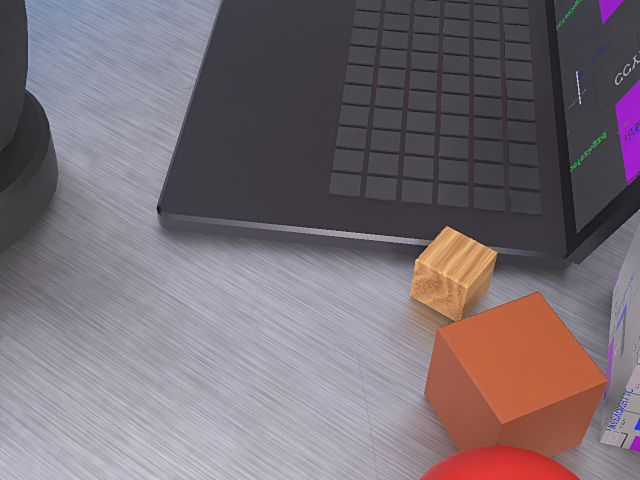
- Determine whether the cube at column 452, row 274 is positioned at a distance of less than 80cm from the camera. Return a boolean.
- True
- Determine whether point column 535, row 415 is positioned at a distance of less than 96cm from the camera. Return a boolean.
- True
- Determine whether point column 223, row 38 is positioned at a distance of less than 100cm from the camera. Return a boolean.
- True
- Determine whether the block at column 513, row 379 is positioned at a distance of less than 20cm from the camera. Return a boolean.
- False
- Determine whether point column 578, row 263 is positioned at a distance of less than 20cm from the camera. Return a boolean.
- False
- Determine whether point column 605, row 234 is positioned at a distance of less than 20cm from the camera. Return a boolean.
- False
